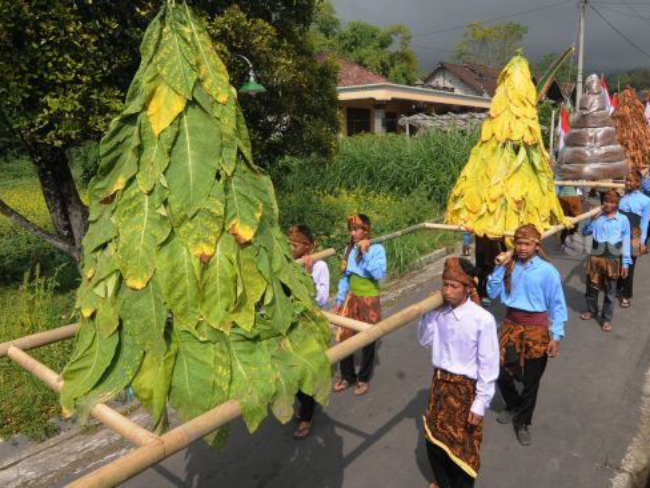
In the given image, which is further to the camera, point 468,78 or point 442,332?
point 468,78

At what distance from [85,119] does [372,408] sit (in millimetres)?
3708

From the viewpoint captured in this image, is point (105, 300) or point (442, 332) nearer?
point (105, 300)

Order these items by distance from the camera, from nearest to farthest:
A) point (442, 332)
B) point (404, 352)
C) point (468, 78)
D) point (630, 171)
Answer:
point (442, 332) < point (404, 352) < point (630, 171) < point (468, 78)

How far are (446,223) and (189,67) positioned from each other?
412 centimetres

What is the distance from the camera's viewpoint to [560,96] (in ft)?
115

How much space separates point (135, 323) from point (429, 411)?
2.14 meters

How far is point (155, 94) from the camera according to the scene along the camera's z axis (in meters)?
2.06

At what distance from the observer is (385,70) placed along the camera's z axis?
3709cm

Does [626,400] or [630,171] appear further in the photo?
[630,171]

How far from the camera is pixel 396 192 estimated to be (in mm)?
13188

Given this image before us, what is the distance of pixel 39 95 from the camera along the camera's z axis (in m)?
4.86

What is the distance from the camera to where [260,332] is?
6.99 ft

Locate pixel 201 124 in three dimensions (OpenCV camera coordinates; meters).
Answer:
(-0.47, -0.45, 2.09)

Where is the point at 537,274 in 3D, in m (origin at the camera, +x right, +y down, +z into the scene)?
(1.61, 0.23, 4.06)

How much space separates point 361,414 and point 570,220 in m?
2.72

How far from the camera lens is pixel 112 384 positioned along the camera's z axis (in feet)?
6.53

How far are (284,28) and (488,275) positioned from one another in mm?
4450

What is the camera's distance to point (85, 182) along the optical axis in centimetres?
793

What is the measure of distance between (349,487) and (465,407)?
1.18 metres

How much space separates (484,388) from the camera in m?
3.23

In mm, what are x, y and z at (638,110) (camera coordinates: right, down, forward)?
(7226, -3083, 12247)

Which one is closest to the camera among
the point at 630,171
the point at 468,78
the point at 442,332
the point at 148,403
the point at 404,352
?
the point at 148,403
